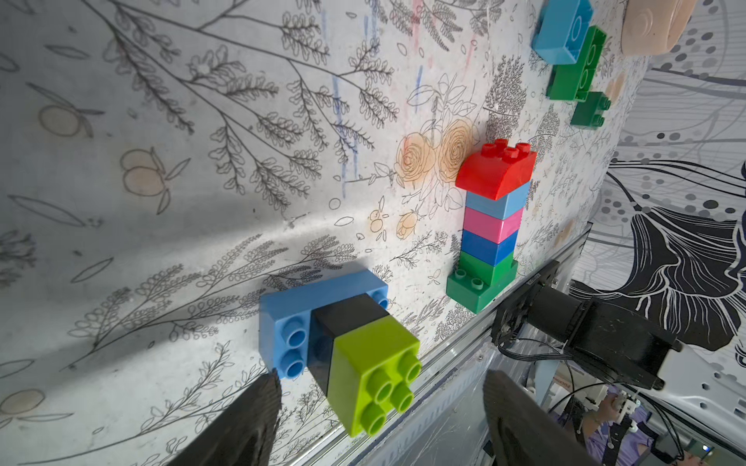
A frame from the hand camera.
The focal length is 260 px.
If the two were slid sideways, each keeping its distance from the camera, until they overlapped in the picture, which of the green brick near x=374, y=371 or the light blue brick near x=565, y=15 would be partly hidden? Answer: the light blue brick
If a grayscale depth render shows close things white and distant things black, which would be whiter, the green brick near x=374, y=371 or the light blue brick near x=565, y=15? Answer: the green brick
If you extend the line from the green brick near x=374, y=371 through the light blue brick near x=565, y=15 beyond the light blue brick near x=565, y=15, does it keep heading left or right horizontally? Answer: right
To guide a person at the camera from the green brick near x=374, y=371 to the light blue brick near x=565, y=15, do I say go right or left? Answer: right
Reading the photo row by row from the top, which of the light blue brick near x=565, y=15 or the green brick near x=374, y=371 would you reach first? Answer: the light blue brick
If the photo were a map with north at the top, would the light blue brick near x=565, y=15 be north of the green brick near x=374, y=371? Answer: yes
